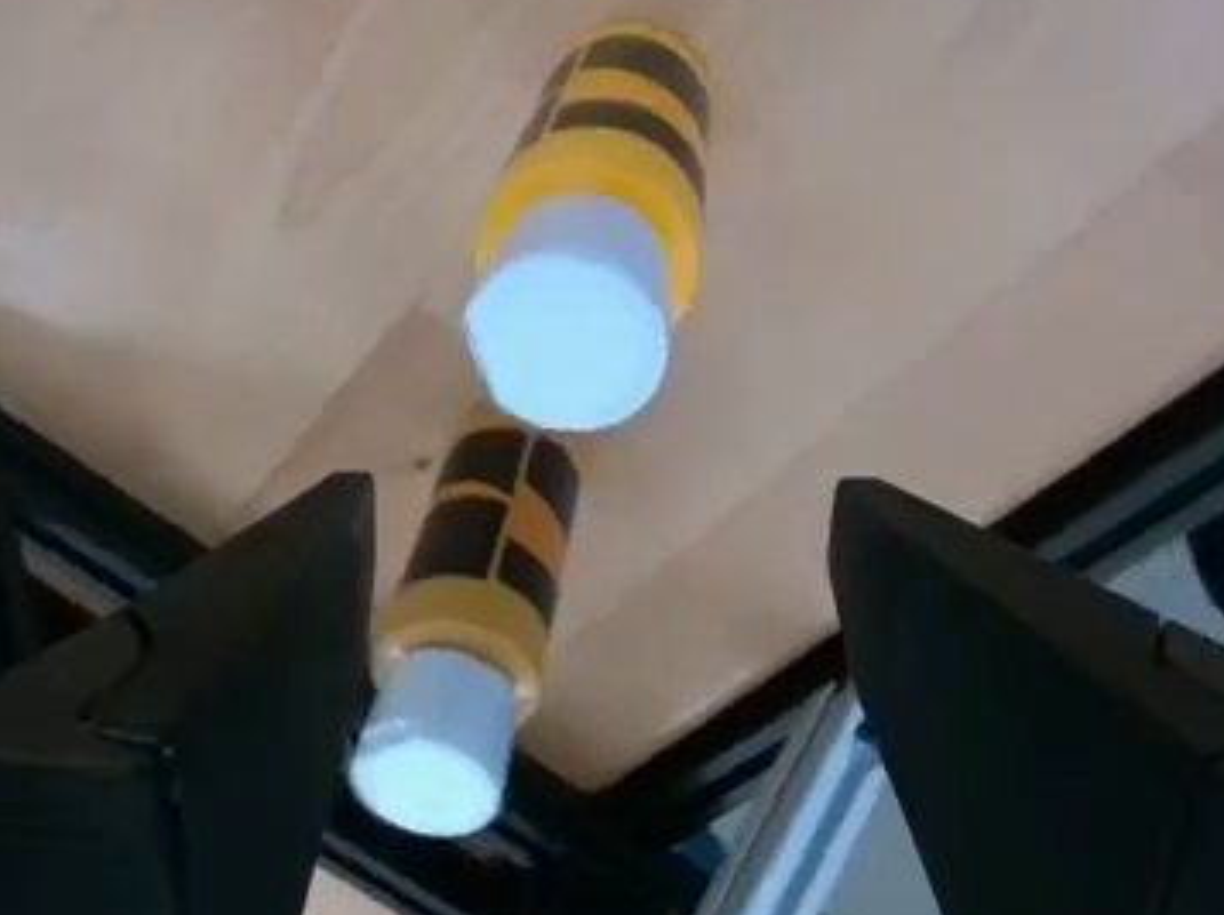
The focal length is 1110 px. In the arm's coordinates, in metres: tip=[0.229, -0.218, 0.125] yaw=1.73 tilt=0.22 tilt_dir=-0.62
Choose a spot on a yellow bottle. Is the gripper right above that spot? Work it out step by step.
Yellow bottle: pixel (591, 231)
Where the gripper would land: (624, 330)
Offset right in the image ≈ -0.005 m
Offset up in the image ≈ 0.010 m
Image right, in the arm's axes = (cos(yaw), sin(yaw)) = (cos(1.73), sin(1.73)) = (-0.159, 0.987)
Image up, in the arm's axes = (-sin(yaw), cos(yaw)) = (-0.987, -0.159)
Move = offset right * image right + offset up * image up = -0.005 * (-0.159, 0.987) + 0.010 * (-0.987, -0.159) = (-0.009, -0.007) m
Target = tip + move = (0.229, -0.218) + (-0.009, -0.007) = (0.220, -0.225) m
Length of the move = sqrt((-0.009)^2 + (-0.007)^2) = 0.011 m
Lined up (within 0.02 m)? 0.011 < 0.02, so yes
